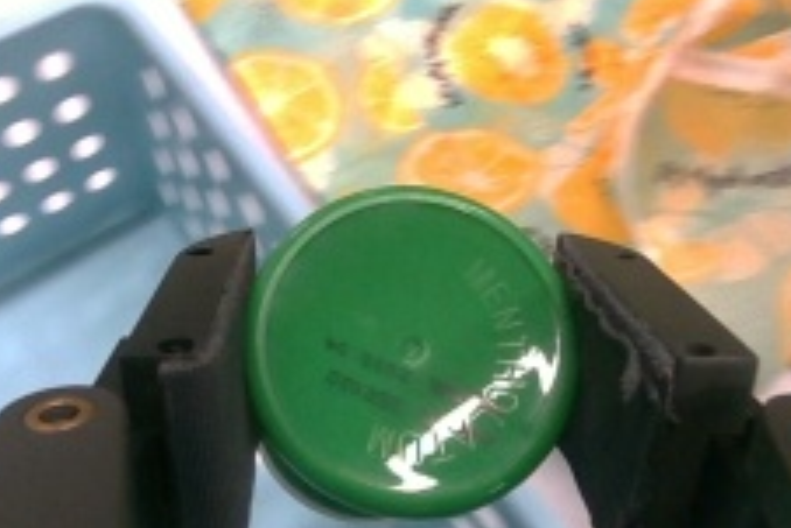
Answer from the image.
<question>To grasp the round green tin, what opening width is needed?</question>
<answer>3.5 cm</answer>
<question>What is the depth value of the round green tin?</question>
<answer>8.1 cm</answer>
